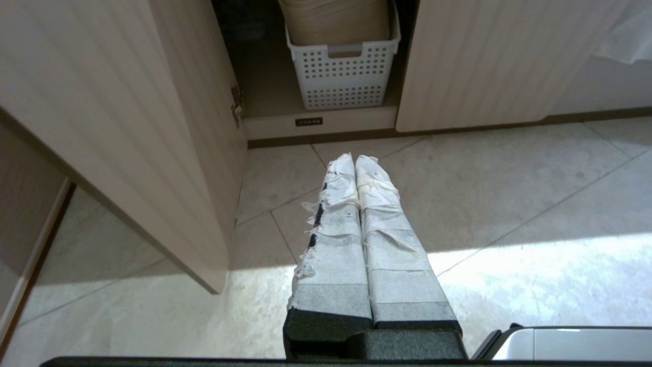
| shallower of point (123, 200) and point (220, 345) | point (123, 200) |
| distant one of point (305, 29), point (539, 148) | point (539, 148) |
| point (219, 307) distance to camera (cm) | 72 |
| estimated depth of point (347, 124) (cm) | 89 |
| depth to point (154, 276) (cm) | 76 |
| d(point (219, 307), point (305, 29)) (cm) | 64 |
